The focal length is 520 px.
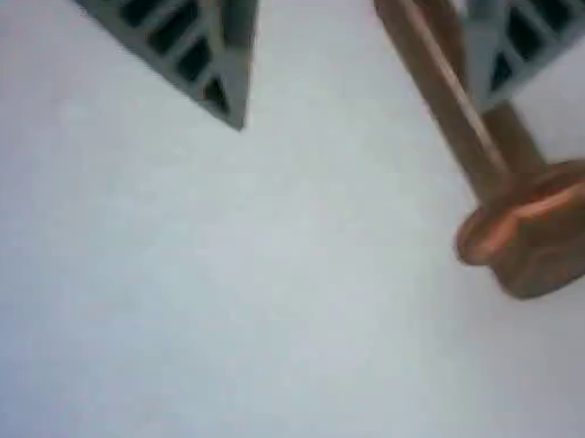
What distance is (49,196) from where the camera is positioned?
13.5cm

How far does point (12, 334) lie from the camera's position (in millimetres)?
138

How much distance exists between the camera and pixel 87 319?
0.475 feet

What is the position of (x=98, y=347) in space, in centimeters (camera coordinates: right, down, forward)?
(-5.4, 3.6, 14.8)

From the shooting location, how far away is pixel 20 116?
0.424 feet

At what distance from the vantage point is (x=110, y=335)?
148 mm

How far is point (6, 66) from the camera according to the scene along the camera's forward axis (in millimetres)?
126

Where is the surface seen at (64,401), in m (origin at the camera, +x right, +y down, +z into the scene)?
(-0.063, 0.051, 0.146)

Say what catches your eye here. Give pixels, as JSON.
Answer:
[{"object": "white paper", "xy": [152, 335]}, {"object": "copper-coloured bolt", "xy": [464, 140]}]

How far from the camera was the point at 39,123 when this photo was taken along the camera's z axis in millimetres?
131

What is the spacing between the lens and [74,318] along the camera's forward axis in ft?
0.471
